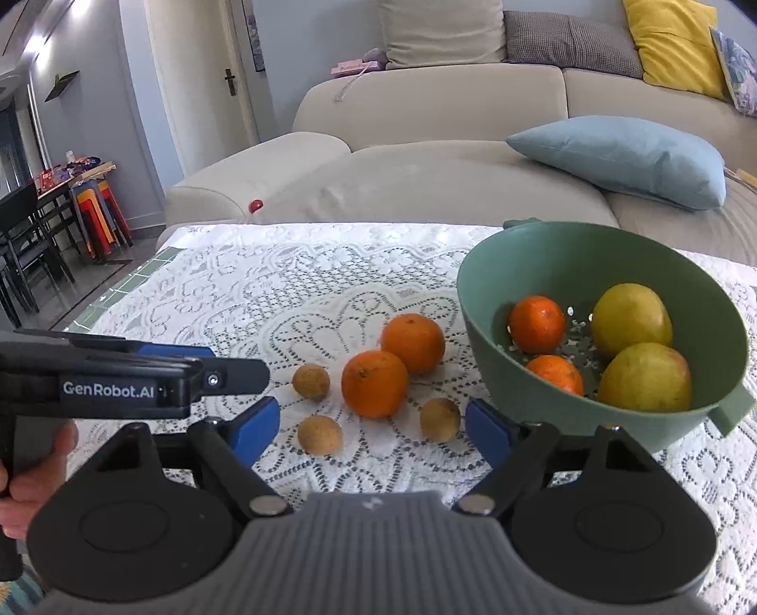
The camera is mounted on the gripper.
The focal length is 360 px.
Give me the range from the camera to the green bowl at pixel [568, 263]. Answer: around 260 mm
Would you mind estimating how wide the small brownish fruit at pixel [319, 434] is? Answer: around 28 mm
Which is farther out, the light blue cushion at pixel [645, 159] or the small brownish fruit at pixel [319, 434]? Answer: the light blue cushion
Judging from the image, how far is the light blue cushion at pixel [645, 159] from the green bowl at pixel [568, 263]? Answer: around 414 mm
